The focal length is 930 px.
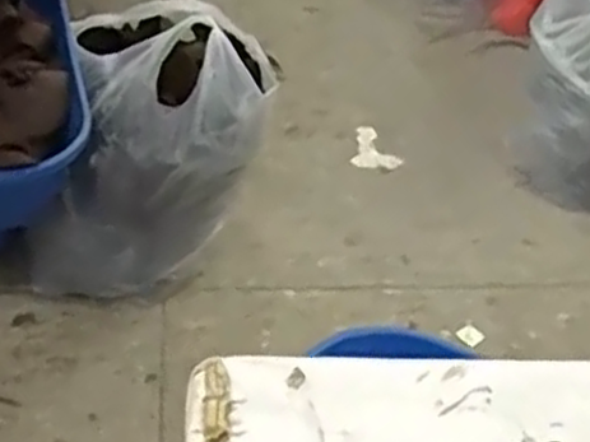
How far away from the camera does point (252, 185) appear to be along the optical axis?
1.672 metres

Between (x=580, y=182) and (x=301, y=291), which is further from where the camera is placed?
(x=580, y=182)

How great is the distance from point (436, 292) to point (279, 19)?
0.918 meters

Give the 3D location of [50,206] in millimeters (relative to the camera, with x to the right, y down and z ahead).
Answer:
(-355, -20, 1328)

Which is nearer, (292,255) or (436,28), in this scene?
(292,255)

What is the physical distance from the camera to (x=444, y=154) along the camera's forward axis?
173.0 cm

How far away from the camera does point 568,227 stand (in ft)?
5.188

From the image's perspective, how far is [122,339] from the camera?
135.0 cm

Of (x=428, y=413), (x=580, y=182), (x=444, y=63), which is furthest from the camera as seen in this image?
(x=444, y=63)

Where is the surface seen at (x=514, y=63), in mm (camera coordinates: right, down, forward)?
(419, -304, 1824)

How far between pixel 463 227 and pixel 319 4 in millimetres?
811

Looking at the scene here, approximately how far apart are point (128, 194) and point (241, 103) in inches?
8.12

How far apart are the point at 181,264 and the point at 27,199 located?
29.6 centimetres

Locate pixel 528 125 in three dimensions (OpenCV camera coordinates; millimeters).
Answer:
(413, -170, 1692)

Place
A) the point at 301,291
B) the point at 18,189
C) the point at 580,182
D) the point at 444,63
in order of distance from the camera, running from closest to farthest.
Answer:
the point at 18,189 → the point at 301,291 → the point at 580,182 → the point at 444,63

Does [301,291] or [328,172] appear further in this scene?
[328,172]

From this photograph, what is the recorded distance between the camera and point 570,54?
1651mm

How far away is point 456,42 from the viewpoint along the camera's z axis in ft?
6.613

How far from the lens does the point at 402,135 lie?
180.9 cm

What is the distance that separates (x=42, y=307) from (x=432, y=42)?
104.0cm

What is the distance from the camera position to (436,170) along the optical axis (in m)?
1.712

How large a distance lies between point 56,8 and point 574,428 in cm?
115.1

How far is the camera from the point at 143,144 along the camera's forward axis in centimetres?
128.2
